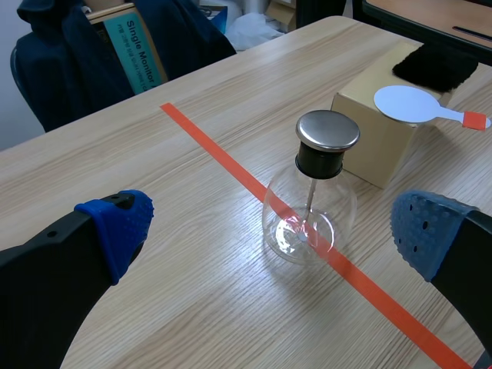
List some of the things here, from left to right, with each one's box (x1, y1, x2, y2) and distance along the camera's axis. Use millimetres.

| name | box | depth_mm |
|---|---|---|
| dark blue jacket | [15, 0, 235, 131] | 527 |
| cardboard box | [87, 3, 168, 95] | 546 |
| orange tape strip | [161, 103, 471, 369] | 269 |
| white plastic bag | [225, 13, 284, 51] | 1983 |
| clear glass bottle | [262, 111, 360, 264] | 274 |
| cardboard box | [265, 1, 296, 32] | 2030 |
| cardboard box | [331, 42, 450, 188] | 347 |
| white paddle | [374, 85, 490, 131] | 331 |
| black furry object | [393, 44, 478, 93] | 361 |
| orange tape strip | [463, 111, 487, 131] | 305 |

